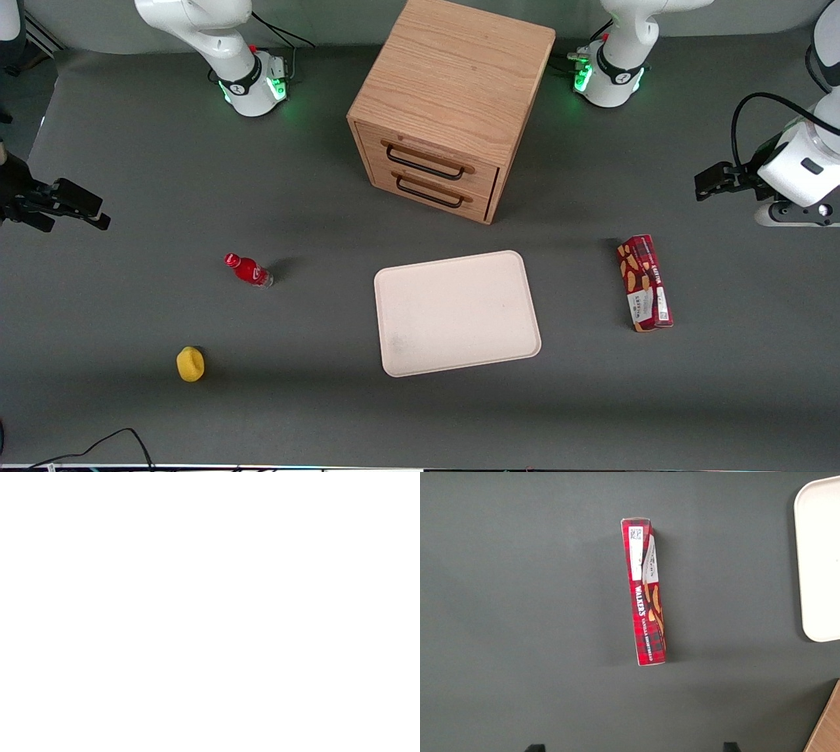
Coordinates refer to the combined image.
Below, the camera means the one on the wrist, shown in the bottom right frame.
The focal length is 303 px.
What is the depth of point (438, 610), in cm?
55.3
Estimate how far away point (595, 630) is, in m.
0.553
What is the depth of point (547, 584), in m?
0.536
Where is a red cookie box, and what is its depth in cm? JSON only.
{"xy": [645, 592], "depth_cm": 43.9}
